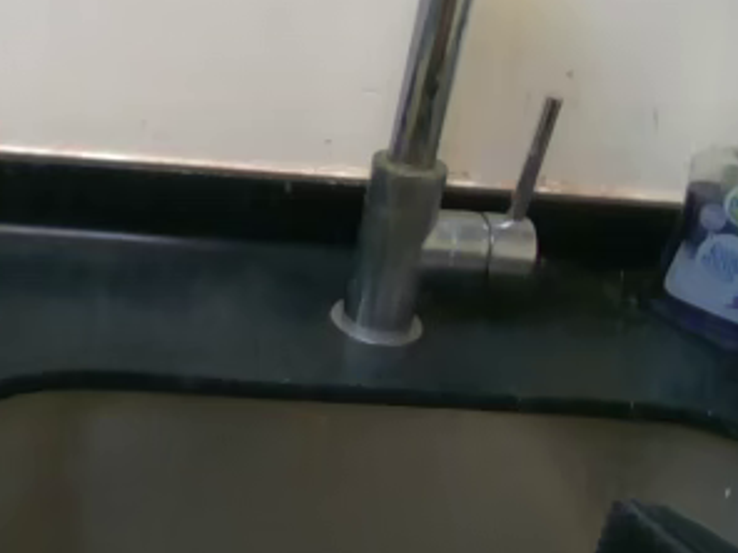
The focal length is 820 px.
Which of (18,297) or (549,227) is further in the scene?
(549,227)

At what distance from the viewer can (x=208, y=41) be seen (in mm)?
458

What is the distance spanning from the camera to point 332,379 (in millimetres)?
402

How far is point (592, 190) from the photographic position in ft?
1.823

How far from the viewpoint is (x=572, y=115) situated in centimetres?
52.9

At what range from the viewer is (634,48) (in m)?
0.517

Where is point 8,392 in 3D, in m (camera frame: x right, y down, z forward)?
(-0.164, 0.054, 0.352)

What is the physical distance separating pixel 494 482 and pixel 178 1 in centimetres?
30.8

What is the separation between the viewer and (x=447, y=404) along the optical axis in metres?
0.414

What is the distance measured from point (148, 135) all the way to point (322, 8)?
0.127 metres

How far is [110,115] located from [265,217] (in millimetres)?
113

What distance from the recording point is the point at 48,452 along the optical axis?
14.67 inches

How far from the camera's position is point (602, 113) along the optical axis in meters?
0.532

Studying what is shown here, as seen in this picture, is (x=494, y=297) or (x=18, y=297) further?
(x=494, y=297)

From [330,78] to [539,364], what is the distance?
19.8 cm

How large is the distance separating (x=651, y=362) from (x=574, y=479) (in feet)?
0.260

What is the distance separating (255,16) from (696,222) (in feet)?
0.892

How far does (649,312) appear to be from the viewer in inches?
20.66

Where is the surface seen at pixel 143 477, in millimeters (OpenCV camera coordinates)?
(-112, 100, 397)

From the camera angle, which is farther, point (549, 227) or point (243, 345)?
point (549, 227)

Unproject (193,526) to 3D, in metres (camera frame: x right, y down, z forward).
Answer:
(-0.090, 0.128, 0.414)
